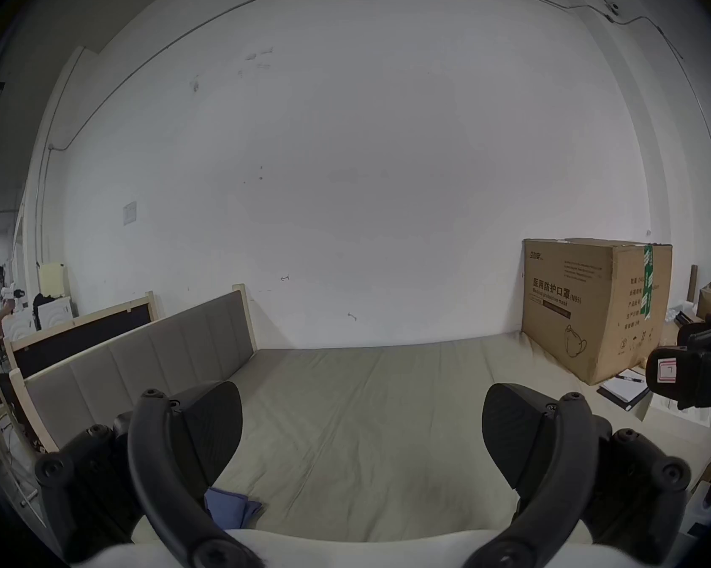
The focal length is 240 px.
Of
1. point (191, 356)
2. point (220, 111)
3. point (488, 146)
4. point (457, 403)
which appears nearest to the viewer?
point (457, 403)

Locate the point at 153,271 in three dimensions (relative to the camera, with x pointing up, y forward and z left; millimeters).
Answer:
(70, 1317, 1439)

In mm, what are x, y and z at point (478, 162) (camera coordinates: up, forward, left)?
(599, 980, -609)

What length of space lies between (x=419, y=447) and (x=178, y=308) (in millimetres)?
1602

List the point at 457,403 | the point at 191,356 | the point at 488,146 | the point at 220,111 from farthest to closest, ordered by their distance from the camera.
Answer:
the point at 220,111, the point at 488,146, the point at 191,356, the point at 457,403

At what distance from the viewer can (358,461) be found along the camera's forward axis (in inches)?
19.87

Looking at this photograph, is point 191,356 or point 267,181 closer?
point 191,356

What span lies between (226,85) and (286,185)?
0.911 m

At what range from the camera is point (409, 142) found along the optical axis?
3.312 feet

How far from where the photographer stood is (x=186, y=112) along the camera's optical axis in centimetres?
109.0

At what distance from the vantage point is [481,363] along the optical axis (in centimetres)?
87.6

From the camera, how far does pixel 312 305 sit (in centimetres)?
122.0

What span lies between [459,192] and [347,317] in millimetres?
834

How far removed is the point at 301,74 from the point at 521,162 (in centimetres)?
130.2

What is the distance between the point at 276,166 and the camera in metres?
1.108

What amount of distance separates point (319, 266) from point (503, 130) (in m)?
1.213

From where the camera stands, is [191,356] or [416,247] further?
[416,247]

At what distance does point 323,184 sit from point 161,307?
142.7cm

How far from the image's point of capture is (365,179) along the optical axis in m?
1.073

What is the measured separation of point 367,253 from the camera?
114.1 centimetres

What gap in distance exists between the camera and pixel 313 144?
3.497 ft

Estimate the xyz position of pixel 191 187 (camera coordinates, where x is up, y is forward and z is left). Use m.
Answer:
(0.583, 1.177, 1.014)
